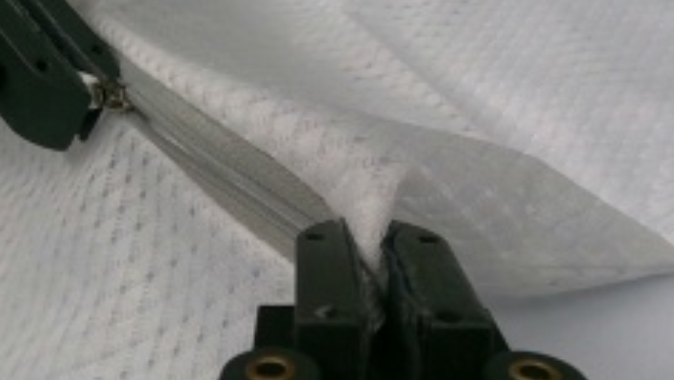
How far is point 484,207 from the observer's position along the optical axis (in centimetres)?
14.1

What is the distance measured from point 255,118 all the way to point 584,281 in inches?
3.40

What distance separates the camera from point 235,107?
0.129 m

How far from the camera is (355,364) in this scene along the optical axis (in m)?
0.072

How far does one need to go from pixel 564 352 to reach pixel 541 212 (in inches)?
1.29

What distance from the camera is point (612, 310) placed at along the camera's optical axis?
14.7 centimetres

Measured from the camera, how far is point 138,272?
13.4 centimetres

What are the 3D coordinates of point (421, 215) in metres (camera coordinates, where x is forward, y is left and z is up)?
(0.131, -0.017, -0.006)

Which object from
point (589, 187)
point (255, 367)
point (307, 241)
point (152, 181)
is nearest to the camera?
point (255, 367)

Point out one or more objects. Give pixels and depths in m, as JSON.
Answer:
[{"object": "zip", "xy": [212, 164], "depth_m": 0.137}]

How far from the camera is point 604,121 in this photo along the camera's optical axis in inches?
7.60

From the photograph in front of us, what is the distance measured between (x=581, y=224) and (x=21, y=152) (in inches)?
6.55

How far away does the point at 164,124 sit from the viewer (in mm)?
142

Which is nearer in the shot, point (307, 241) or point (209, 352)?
point (307, 241)

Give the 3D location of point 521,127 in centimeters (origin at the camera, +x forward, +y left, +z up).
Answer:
(19.4, -5.6, 1.9)

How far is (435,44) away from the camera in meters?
0.224

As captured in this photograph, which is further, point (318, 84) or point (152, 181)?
point (318, 84)

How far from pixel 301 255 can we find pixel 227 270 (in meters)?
0.039
